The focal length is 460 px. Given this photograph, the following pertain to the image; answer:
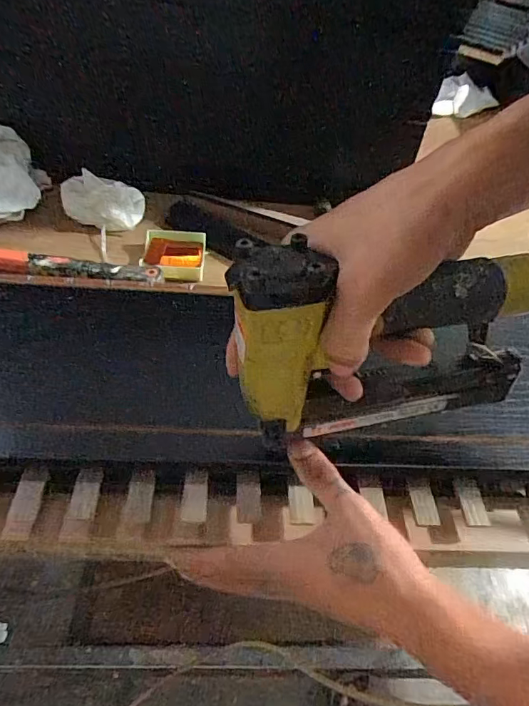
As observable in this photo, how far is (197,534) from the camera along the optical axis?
31.5 cm

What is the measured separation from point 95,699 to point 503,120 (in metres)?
1.18

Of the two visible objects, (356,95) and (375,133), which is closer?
(356,95)

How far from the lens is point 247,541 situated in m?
0.31

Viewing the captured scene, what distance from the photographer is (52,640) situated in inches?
38.17

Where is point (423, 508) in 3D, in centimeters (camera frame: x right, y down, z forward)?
(11.3, 11.0, 32.5)

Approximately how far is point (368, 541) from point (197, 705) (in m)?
0.95

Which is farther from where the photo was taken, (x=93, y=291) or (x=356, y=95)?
(x=356, y=95)

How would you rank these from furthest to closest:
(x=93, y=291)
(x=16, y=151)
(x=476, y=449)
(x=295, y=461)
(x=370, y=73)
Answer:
1. (x=16, y=151)
2. (x=370, y=73)
3. (x=93, y=291)
4. (x=476, y=449)
5. (x=295, y=461)

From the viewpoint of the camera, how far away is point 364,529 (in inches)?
10.40

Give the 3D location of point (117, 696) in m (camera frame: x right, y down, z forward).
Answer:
(-0.299, 0.700, 0.937)

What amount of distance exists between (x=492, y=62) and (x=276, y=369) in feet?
3.11

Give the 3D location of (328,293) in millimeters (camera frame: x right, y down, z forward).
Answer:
(29, -27, 212)

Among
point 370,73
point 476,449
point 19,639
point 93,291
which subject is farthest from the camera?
point 19,639

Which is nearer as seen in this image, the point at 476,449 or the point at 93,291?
the point at 476,449

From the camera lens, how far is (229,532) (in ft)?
1.04

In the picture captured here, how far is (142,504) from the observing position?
0.31 m

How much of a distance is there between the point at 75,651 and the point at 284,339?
1.05m

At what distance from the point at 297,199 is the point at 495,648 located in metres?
0.53

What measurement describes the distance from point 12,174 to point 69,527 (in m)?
0.42

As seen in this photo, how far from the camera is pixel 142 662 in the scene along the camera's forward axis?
0.96 m

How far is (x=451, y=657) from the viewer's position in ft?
0.77

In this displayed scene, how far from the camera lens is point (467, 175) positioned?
0.21 m
